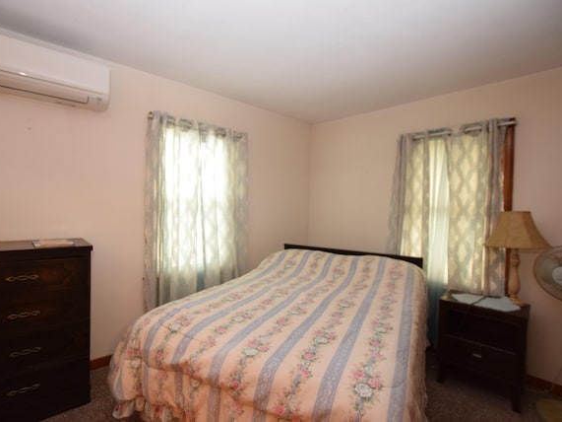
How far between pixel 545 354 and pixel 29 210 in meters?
3.86

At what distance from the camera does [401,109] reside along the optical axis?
2.95 metres

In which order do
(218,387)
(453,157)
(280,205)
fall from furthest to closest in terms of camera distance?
(280,205)
(453,157)
(218,387)

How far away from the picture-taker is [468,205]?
2.50 m

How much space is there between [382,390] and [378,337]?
0.40 meters

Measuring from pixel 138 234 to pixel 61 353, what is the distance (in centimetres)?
93

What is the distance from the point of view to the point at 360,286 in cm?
227

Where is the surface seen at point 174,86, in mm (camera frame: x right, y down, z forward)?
(-939, -1097, 2428)

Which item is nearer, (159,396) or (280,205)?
(159,396)

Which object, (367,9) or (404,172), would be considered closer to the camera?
(367,9)

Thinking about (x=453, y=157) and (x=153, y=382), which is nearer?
(x=153, y=382)

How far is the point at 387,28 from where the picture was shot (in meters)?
1.68

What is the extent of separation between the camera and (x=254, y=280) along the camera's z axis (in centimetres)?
236

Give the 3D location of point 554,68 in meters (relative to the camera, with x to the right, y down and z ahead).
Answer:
(2.05, -1.07, 2.20)

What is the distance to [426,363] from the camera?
2486 millimetres

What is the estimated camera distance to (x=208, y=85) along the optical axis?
8.24ft

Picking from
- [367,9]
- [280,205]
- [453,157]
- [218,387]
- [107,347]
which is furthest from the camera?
[280,205]

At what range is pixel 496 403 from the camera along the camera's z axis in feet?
6.48

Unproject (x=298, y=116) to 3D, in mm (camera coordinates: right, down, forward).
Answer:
(210, -1147, 3429)

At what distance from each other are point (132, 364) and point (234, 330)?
58cm

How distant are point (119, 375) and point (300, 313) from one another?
3.40 ft

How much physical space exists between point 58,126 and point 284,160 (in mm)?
2222

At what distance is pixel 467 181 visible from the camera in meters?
2.52
